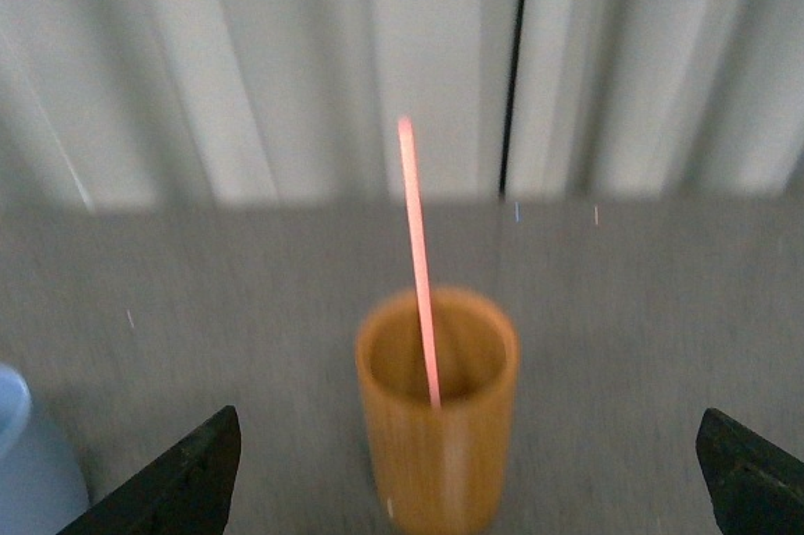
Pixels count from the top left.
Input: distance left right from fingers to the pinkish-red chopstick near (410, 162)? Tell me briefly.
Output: My estimate is 10 mm to the left.
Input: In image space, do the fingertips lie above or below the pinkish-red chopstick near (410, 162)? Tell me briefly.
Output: In the 2D image, the fingertips are below the pinkish-red chopstick near (410, 162).
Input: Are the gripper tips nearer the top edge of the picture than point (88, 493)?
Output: Yes.
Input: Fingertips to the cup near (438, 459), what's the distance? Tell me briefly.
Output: About 172 mm straight-line.
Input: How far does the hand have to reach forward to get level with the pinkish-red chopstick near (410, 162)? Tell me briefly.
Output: 194 mm from the fingertips.
